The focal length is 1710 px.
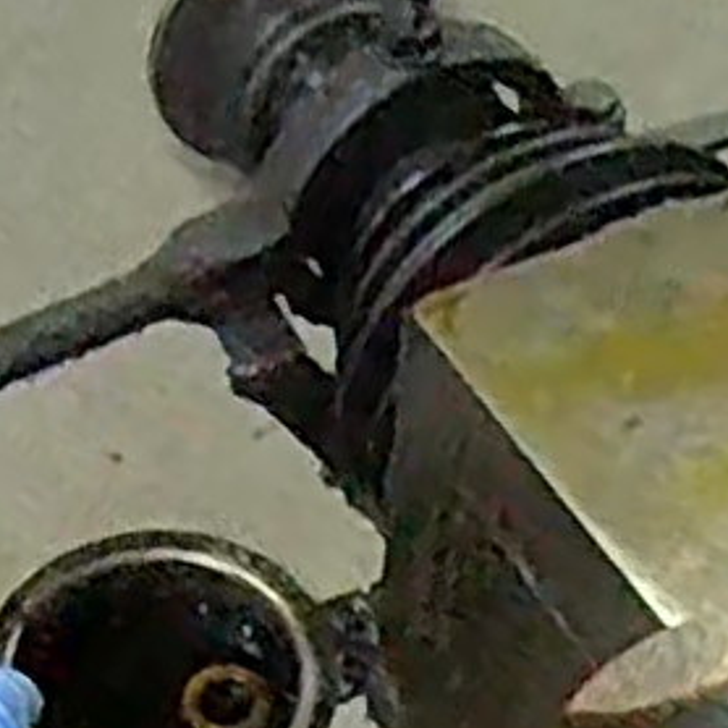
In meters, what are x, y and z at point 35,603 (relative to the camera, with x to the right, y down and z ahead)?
(-0.131, 0.096, 0.670)

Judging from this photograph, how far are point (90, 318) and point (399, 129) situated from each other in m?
0.120

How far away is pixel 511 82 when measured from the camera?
1.907 ft

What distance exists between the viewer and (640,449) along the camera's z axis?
415mm

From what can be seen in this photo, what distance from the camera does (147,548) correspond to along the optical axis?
68.2 centimetres

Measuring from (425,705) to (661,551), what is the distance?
5.63 inches

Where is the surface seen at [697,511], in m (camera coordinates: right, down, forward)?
(0.077, 0.035, 0.404)

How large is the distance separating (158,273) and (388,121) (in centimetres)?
9.3

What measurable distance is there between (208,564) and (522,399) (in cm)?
28.9

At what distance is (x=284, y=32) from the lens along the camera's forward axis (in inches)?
23.55

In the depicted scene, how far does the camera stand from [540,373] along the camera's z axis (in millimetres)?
430

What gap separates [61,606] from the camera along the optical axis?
670 millimetres

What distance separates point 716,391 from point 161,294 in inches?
8.49

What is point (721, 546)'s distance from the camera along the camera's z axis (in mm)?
396

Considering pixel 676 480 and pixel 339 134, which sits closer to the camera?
pixel 676 480

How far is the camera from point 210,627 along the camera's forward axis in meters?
0.672

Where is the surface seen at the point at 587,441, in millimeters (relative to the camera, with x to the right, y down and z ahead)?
(53, 19, 415)

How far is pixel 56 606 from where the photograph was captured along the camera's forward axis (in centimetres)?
66.9

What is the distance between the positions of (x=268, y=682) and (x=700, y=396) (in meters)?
0.290
